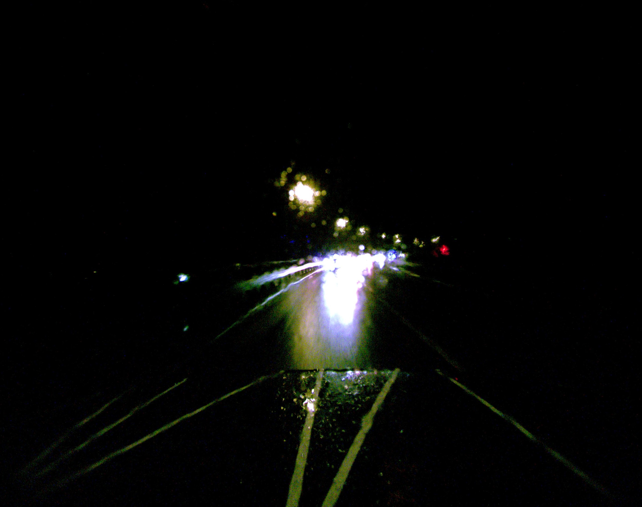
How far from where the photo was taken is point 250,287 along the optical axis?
7.61 meters

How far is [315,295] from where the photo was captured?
9.27 metres

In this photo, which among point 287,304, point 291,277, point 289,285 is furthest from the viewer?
point 291,277

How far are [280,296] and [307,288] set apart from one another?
7.85 ft

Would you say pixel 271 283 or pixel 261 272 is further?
pixel 261 272

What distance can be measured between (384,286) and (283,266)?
13.5 metres

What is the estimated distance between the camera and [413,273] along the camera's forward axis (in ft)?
55.4

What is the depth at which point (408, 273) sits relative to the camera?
57.3 ft

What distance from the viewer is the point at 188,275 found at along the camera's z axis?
25.9 ft

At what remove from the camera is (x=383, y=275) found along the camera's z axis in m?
16.6

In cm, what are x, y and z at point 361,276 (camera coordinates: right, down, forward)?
(288, 149, 1673)

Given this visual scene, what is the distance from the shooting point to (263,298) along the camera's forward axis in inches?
335

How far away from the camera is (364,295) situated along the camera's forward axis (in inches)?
351

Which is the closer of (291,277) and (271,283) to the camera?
(271,283)

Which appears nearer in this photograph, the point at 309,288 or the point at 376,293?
the point at 376,293

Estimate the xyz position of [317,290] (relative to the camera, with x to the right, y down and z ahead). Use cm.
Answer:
(-20, 160, 1053)

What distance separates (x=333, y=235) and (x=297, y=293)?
42.5 m

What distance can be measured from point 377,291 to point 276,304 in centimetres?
452

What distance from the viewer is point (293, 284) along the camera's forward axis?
1259 centimetres

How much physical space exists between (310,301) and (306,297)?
0.90 m

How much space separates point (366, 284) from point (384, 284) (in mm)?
1013

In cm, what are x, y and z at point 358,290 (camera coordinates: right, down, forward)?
(159, 153, 1006)

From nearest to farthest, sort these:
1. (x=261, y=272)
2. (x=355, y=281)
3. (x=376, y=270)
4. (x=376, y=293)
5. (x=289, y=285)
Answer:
(x=376, y=293), (x=289, y=285), (x=355, y=281), (x=261, y=272), (x=376, y=270)
